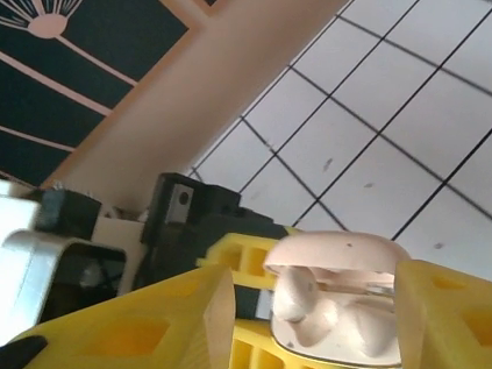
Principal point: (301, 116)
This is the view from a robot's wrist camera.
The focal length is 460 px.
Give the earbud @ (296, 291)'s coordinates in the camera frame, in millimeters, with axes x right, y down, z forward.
(-2, 54, 143)
